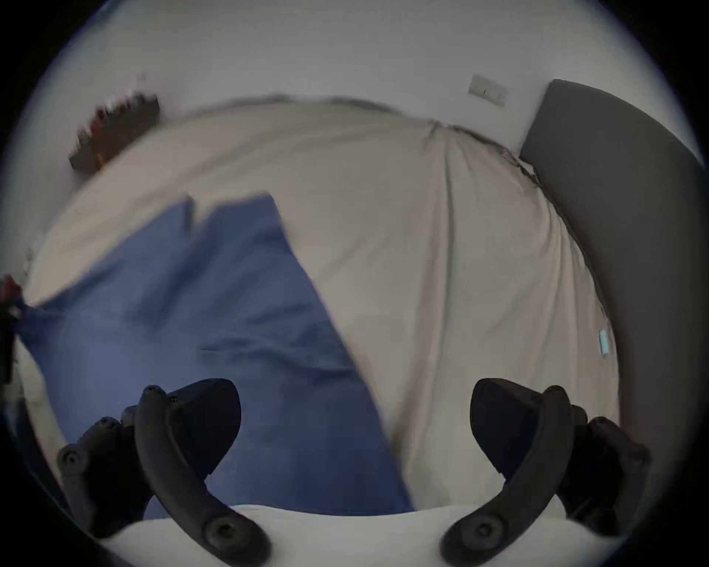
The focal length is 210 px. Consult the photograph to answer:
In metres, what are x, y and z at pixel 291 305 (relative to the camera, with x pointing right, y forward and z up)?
(-0.053, 0.172, -0.018)

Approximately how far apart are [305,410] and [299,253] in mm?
151

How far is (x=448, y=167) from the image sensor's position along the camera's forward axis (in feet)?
1.26

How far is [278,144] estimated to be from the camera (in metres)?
0.35

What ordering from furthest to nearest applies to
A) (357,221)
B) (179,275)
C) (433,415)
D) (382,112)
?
(382,112), (357,221), (179,275), (433,415)

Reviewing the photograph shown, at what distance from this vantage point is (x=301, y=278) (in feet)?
0.62

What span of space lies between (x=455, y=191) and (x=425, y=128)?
44.7 cm

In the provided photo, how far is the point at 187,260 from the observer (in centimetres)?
17.3

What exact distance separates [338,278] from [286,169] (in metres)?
0.23

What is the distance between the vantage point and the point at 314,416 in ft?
0.52

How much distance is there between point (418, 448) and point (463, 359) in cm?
8.8

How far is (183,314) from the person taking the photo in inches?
5.94

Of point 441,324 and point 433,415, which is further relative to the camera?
point 441,324

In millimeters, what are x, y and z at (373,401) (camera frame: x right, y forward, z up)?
(14, 141, -87)

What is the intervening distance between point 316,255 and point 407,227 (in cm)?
11.9

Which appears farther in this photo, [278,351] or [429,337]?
[429,337]

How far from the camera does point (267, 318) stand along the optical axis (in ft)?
0.54

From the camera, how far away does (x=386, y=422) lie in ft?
0.44

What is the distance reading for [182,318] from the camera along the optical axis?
149 millimetres

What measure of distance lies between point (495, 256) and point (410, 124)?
1.959 ft

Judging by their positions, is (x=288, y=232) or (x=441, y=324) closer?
(x=441, y=324)

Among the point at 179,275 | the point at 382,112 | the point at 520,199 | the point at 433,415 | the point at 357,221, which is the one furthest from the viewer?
the point at 382,112

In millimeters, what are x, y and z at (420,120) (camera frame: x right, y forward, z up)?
(263, 639, 647)
